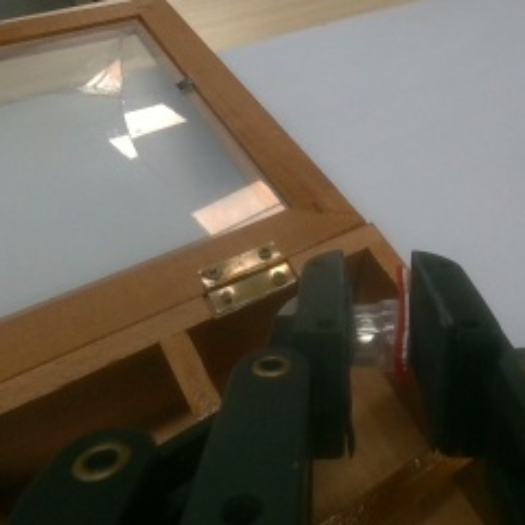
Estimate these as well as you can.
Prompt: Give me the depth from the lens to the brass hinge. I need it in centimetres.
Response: 13

